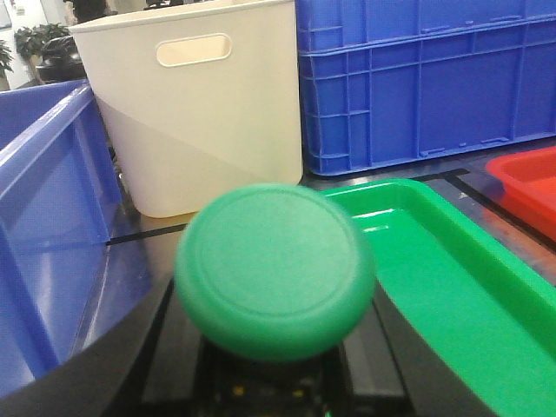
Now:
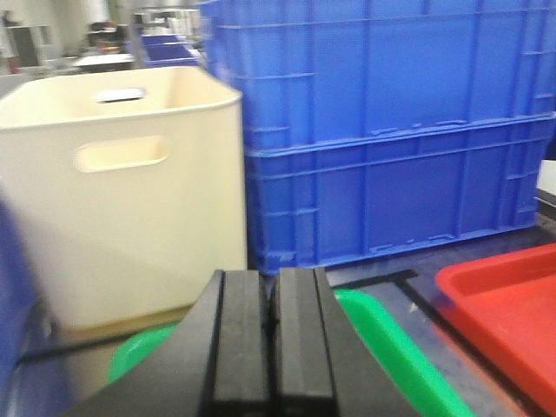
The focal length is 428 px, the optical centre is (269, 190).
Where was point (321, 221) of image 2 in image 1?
[372, 123]
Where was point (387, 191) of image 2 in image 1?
[439, 92]
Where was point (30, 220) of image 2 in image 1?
[116, 112]
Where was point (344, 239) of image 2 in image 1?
[396, 141]
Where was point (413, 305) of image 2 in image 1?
[462, 194]
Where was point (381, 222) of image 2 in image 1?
[433, 125]
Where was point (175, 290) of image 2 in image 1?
[239, 183]
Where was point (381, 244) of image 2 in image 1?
[433, 148]
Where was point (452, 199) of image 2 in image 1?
[506, 100]
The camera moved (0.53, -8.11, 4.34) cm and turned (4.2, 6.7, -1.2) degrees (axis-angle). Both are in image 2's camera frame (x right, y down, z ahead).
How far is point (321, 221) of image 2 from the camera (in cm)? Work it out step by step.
Match in image 1: (372, 123)
Lens distortion: small
Without the rotation = (372, 123) rotated by (-4.2, -6.7, 1.2) degrees = (321, 158)
Disparity in y = 158 - 221 = -63 px
Pixels from centre = 158 - 190 = -32 px
Depth = (focal length · move down - pixels from centre · move ahead) / disparity = (428 · (-8.11) - (-32) · 4.34) / (-63) = (-3471.08 - (-138.88)) / (-63) = -3332.2 / (-63) = 52.9 cm
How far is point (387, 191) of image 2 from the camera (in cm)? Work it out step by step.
Match in image 1: (439, 92)
Lens distortion: small
Without the rotation = (439, 92) rotated by (-4.2, -6.7, 1.2) degrees = (383, 130)
Disparity in y = 130 - 191 = -61 px
Pixels from centre = 130 - 190 = -60 px
Depth = (focal length · move down - pixels from centre · move ahead) / disparity = (428 · (-8.11) - (-60) · 4.34) / (-61) = (-3471.08 - (-260.4)) / (-61) = -3210.68 / (-61) = 52.6 cm
